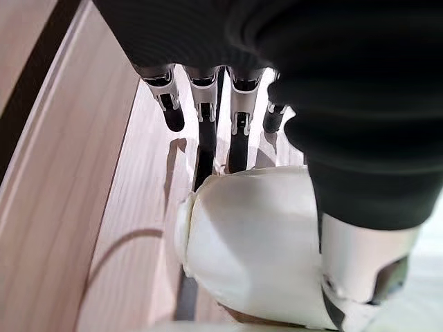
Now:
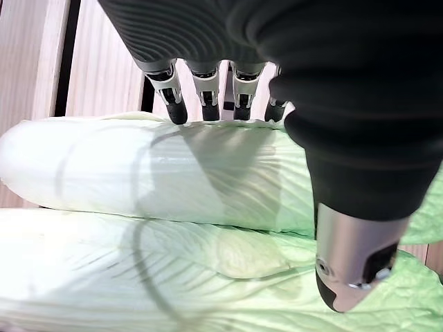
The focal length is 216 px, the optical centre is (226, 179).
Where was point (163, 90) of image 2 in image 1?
on the gripper
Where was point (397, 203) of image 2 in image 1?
on the gripper
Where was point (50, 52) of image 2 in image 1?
[156, 121]
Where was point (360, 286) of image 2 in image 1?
on the gripper
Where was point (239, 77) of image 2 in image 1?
moved
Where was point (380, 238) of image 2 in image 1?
on the gripper
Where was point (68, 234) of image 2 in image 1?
out of view
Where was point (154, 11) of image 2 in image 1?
on the gripper
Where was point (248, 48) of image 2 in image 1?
on the gripper
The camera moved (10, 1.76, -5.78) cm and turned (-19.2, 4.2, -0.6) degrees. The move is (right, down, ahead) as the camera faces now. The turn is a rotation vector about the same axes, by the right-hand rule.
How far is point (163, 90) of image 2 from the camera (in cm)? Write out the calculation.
Same point in image 1: it moves with the camera, so can't triangulate
Depth ≈ 13.3 cm
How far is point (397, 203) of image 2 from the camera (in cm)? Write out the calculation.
Same point in image 1: it moves with the camera, so can't triangulate
Depth ≈ 6.3 cm
